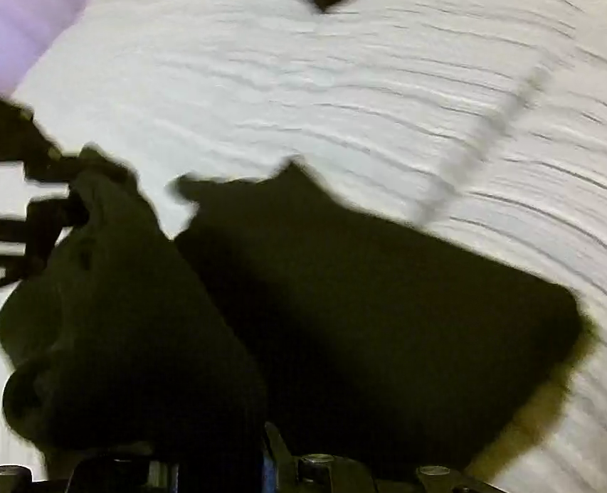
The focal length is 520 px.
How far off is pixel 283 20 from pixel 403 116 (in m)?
0.28

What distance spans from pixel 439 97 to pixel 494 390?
23.3 cm

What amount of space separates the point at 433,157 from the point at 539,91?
94mm

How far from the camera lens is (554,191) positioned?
28.8 centimetres

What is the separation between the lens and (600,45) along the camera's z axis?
0.32m

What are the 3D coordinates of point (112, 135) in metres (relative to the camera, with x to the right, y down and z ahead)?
(-0.263, -0.161, 0.696)

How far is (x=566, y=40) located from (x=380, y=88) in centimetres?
16.4

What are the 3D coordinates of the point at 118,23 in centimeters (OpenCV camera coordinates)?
(-36.6, -47.9, 98.8)

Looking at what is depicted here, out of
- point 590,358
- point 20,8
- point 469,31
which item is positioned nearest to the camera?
point 590,358

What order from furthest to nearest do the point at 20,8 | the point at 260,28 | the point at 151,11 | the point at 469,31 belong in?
the point at 20,8
the point at 151,11
the point at 260,28
the point at 469,31

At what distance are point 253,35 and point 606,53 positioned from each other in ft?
1.41

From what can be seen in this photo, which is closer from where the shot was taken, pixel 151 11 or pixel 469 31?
pixel 469 31

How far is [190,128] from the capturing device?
57.8cm

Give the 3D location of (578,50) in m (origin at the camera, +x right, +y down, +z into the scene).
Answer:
(0.205, -0.144, 0.328)

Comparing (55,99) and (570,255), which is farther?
(55,99)

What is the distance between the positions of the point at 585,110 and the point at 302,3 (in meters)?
0.40

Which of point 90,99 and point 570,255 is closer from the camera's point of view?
point 570,255

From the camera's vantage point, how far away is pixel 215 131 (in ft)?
1.79

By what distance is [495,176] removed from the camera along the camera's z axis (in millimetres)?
319

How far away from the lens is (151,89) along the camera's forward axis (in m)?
0.70

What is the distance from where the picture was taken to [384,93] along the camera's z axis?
1.388ft

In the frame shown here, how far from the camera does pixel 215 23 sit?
70.1cm

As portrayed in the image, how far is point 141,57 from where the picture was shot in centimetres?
79.6
